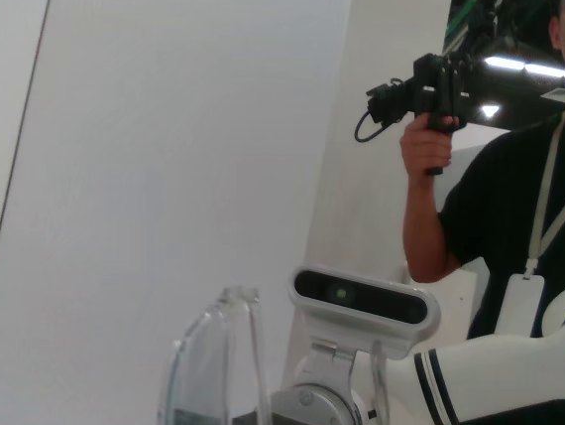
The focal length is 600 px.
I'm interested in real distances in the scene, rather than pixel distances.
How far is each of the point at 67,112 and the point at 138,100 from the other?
8.8cm

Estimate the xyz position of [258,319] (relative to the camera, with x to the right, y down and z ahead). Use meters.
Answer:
(-0.031, 0.136, 0.769)

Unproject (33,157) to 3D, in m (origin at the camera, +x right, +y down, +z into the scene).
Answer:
(-0.311, -0.069, 0.762)

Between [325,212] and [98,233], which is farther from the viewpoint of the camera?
[325,212]

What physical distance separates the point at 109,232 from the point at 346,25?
1.322 ft

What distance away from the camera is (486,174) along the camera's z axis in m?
0.938

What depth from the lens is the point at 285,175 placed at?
0.776m

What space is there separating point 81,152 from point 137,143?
0.069 metres

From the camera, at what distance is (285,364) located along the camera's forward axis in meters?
0.772

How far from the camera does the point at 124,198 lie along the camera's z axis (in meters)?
0.768

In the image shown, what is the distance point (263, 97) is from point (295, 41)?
84 mm

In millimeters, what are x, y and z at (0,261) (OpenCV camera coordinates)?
(-349, 61, 758)

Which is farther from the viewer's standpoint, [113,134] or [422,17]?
[422,17]

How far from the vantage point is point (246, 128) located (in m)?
0.776

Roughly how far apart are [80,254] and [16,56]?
25.0 centimetres

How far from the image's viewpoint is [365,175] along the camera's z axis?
5.613ft

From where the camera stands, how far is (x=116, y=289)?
30.11 inches

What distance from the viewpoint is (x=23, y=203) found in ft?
2.496

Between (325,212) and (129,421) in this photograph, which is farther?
(325,212)

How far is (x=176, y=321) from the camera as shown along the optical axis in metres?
0.767

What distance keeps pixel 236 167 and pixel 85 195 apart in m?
0.192
